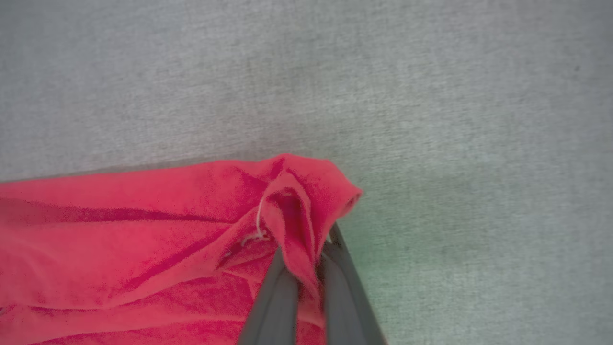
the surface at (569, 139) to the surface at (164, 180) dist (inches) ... 8.5
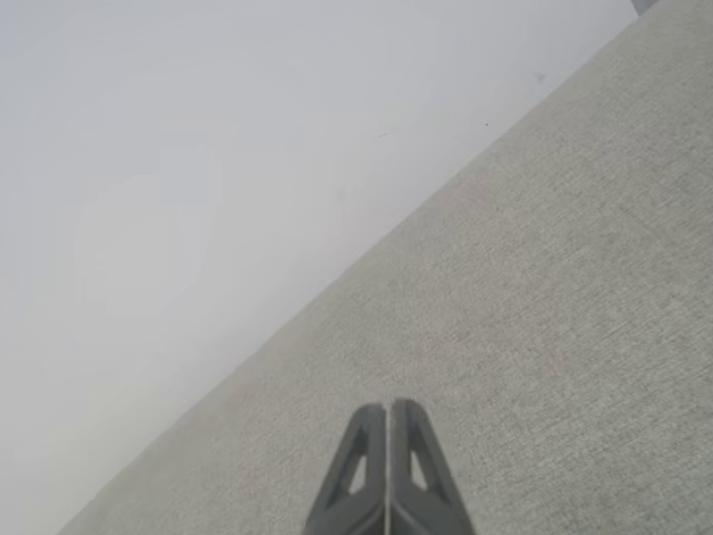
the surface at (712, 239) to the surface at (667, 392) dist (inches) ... 2.5
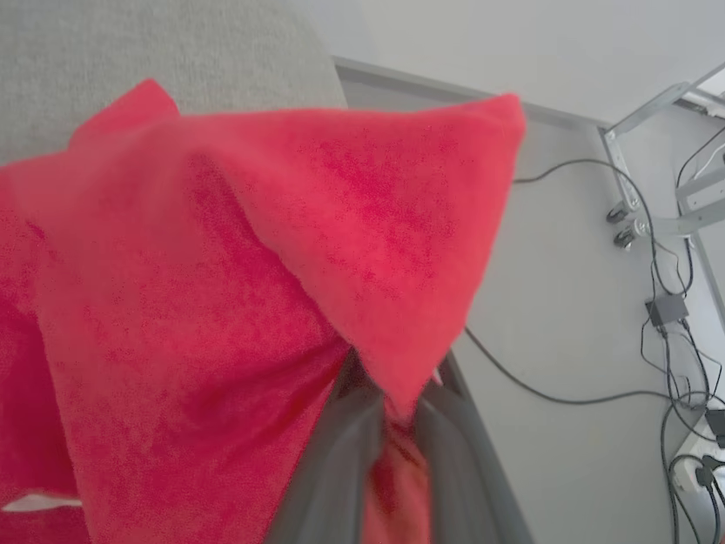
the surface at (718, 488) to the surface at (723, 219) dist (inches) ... 19.3
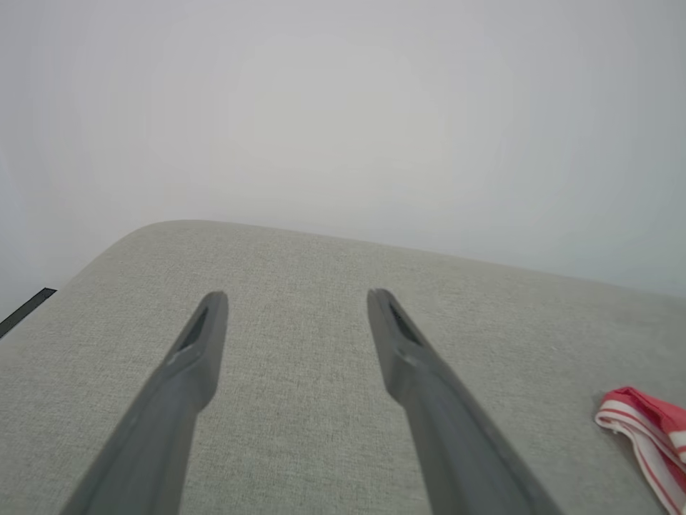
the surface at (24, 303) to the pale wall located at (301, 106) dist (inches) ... 28.6
